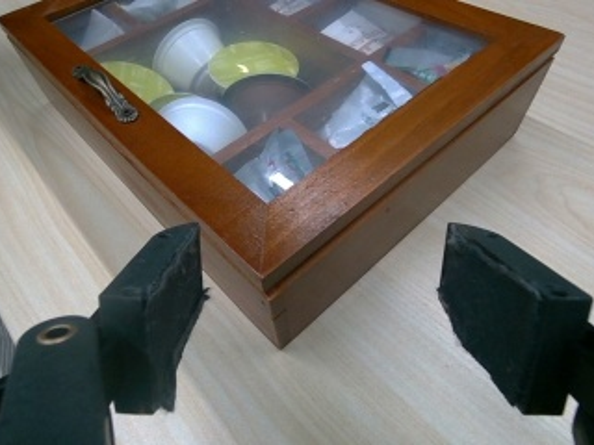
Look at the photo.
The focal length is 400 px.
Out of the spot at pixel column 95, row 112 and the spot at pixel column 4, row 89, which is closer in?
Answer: spot at pixel column 95, row 112
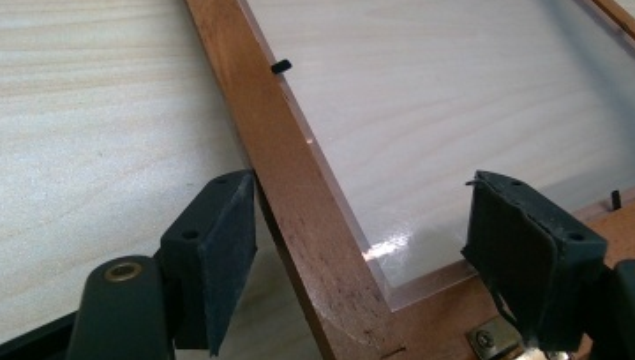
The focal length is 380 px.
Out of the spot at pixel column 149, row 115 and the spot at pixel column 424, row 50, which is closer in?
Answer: spot at pixel column 149, row 115
